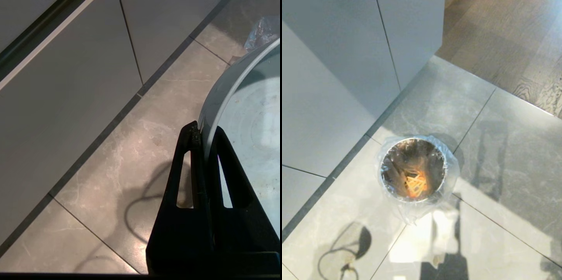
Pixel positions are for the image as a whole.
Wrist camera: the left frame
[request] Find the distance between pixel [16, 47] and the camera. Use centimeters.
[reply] Around 29.6 centimeters.
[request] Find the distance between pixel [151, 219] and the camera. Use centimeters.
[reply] Around 65.6 centimeters.
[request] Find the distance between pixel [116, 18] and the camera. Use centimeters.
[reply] Around 38.3 centimeters.
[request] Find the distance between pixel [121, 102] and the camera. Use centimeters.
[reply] Around 59.5 centimeters.
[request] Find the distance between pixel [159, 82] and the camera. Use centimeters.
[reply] Around 74.0 centimeters.
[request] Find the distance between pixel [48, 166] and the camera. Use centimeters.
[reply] Around 51.6 centimeters.
